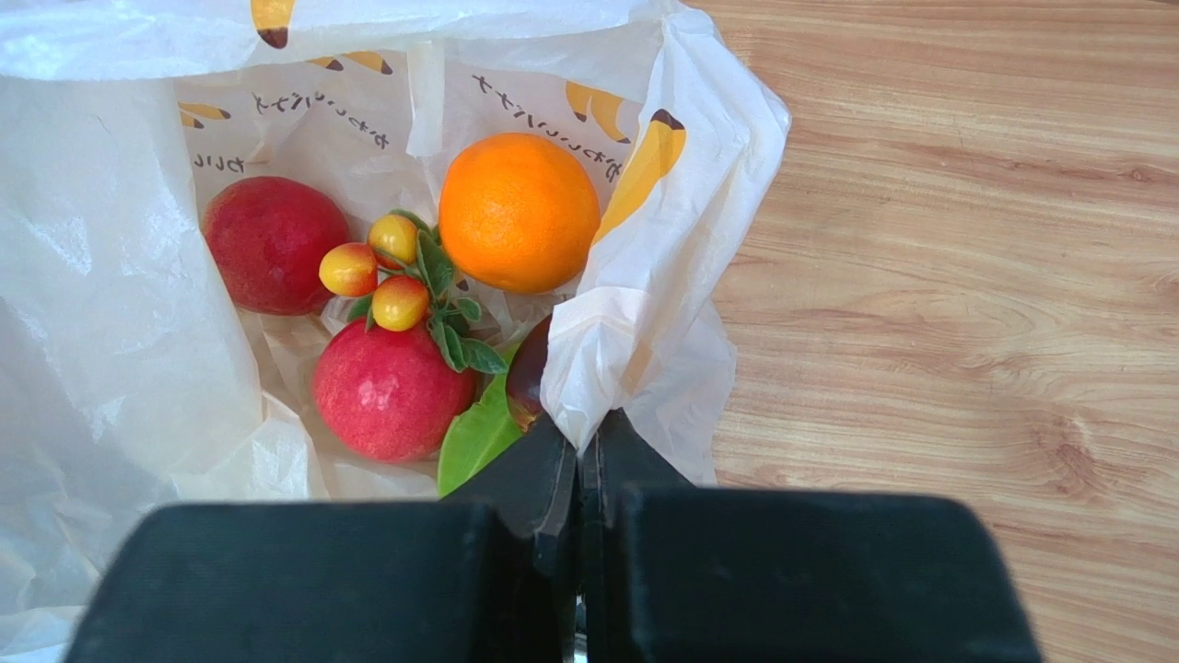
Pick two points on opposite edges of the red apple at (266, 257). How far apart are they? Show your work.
True size ≈ 7.0 cm
Endpoints: (251, 309), (290, 180)
Size in pixels = √((290 − 251)² + (309 − 180)²) = 135 px
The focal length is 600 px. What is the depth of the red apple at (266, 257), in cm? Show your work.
Distance from the camera = focal length × true size / size in pixels = 600 × 7.0 / 135 = 31.1 cm
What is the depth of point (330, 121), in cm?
31.7
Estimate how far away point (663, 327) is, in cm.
12.5
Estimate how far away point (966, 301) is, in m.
0.303
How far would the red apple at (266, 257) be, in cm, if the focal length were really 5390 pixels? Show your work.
Distance from the camera = focal length × true size / size in pixels = 5390 × 7.0 / 135 = 279.5 cm
